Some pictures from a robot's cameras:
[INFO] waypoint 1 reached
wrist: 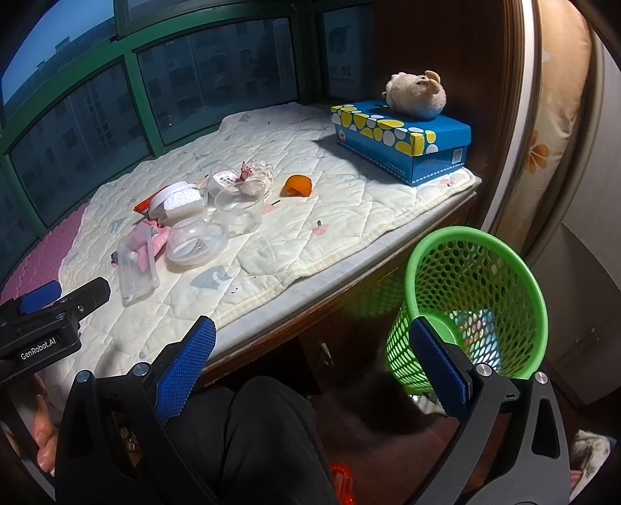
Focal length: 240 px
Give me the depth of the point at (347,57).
Somewhere near 25.4 inches.
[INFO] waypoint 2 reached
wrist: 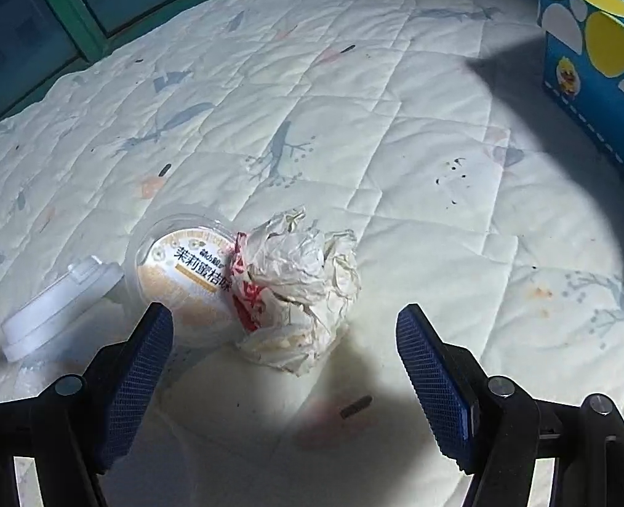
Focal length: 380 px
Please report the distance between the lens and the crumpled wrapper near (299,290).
The camera is 5.7 inches from the crumpled wrapper near (299,290).
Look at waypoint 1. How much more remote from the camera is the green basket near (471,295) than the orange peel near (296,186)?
Around 2.6 inches deeper.
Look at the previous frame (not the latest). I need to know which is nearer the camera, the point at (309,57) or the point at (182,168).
The point at (182,168) is the nearer one.
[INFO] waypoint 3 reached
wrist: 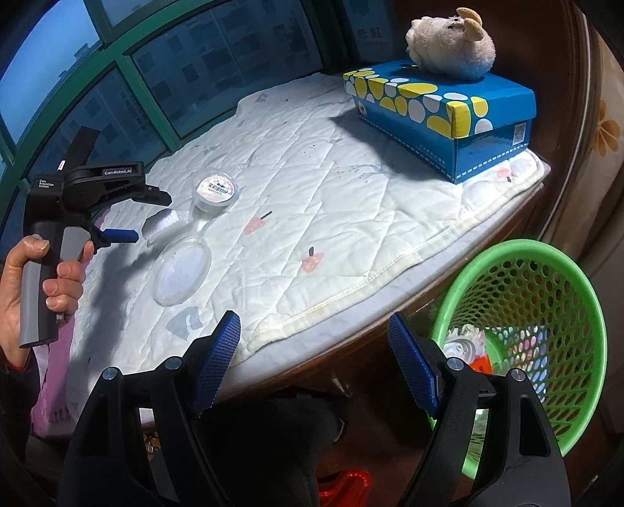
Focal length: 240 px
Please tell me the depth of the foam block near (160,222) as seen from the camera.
Somewhere near 9.7 inches.
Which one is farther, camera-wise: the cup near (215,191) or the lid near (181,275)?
Probably the cup.
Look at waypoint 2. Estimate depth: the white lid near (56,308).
The camera is 6.1 inches from the white lid near (56,308).
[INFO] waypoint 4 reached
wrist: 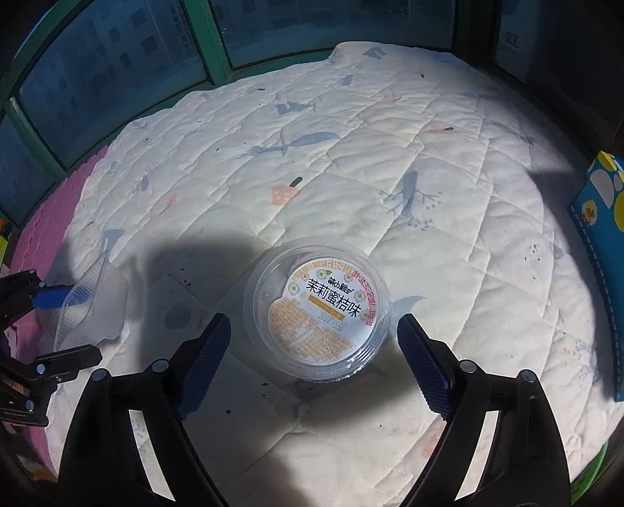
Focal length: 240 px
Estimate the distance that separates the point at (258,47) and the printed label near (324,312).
roughly 21.5 inches
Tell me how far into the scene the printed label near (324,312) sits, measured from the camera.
I'd say 4.0 inches.
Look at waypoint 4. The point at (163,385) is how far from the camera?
It's roughly 2.4 inches from the lens.
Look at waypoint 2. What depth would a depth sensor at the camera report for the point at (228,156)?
The camera is 10.2 inches from the point at (228,156).
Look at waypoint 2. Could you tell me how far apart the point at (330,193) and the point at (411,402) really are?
Just about 4.9 inches.
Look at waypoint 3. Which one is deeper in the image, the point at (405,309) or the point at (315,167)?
The farther one is the point at (315,167).
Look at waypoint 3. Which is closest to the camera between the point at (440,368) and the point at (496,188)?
Should be the point at (440,368).
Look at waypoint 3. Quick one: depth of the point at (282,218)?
10.1 inches or so.
